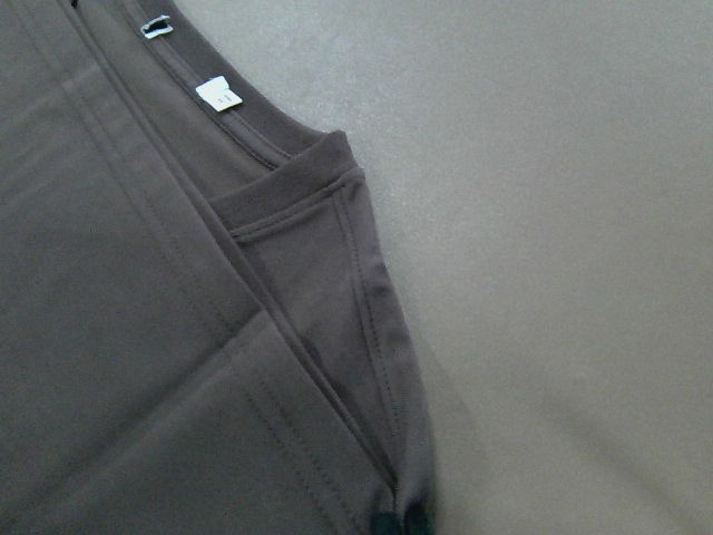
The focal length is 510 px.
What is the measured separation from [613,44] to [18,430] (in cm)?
27.5

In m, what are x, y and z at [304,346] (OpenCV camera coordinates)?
(-0.019, 0.028, 0.183)

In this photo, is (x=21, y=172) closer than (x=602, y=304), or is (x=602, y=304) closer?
(x=602, y=304)

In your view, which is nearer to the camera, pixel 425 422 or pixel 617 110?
pixel 425 422

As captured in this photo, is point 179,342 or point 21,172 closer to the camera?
point 179,342

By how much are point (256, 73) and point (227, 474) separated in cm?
16.7

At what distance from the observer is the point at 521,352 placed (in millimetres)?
174

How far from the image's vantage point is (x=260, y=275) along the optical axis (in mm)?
195

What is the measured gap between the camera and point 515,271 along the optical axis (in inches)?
7.26

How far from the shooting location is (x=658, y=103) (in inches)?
7.93

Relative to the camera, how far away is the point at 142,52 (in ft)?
0.790

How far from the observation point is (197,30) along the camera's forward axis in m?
0.243

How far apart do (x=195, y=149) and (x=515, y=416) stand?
0.532 feet

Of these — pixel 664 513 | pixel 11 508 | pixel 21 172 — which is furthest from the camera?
pixel 21 172

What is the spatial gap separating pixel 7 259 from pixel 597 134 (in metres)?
0.242

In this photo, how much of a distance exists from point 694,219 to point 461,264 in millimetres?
84

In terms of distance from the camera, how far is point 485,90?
213 mm

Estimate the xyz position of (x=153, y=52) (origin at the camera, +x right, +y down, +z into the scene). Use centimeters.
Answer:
(-9.5, -9.9, 24.0)

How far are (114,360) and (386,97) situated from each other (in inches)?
5.88

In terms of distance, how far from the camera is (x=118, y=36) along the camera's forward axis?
0.809 feet

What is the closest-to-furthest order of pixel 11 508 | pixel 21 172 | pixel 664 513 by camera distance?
pixel 664 513, pixel 11 508, pixel 21 172

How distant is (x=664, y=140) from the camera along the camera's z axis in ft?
0.641

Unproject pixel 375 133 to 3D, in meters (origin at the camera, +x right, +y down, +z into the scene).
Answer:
(0.007, -0.055, 0.212)
